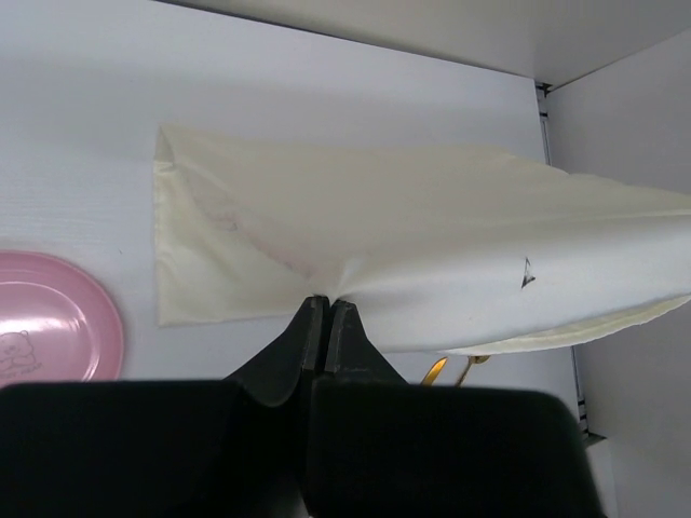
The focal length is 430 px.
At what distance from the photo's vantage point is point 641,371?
2.584 ft

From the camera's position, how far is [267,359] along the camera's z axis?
3.64 inches

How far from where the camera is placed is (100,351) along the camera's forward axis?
45.1cm

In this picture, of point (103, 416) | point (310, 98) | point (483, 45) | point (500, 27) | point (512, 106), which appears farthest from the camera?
point (512, 106)

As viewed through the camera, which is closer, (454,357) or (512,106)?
(454,357)

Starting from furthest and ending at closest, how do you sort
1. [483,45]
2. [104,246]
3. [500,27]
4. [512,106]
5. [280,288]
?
[512,106], [483,45], [500,27], [280,288], [104,246]

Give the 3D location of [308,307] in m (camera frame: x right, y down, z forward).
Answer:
(-0.012, 0.014, 0.134)

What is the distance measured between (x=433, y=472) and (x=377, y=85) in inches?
27.19

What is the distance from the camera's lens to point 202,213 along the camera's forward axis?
517 mm

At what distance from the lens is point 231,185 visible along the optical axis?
1.657ft

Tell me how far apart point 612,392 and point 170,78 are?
0.946 meters

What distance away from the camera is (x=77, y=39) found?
467mm

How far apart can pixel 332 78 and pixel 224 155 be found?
0.692 feet

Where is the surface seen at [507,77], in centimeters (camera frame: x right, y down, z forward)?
(31.4, -35.9, 81.2)

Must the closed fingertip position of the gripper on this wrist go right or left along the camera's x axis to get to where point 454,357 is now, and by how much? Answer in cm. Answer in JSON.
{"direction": "right", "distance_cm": 18.3}

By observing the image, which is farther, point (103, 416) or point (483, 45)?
point (483, 45)

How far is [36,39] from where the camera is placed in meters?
0.449

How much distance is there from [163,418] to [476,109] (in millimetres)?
823

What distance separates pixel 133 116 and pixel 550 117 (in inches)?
32.71

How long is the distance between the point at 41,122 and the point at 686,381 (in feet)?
3.354

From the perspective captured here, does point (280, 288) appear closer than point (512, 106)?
Yes

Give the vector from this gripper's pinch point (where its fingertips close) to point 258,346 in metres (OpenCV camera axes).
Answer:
(-0.103, 0.089, 0.384)

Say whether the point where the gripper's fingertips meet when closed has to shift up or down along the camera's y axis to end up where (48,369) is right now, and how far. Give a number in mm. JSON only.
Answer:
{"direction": "down", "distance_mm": 93}

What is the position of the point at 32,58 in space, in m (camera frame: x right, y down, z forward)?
(-0.332, -0.217, 0.446)

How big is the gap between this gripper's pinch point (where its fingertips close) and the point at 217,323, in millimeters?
398

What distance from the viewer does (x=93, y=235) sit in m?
0.461

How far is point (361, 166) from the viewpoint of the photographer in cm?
57.3
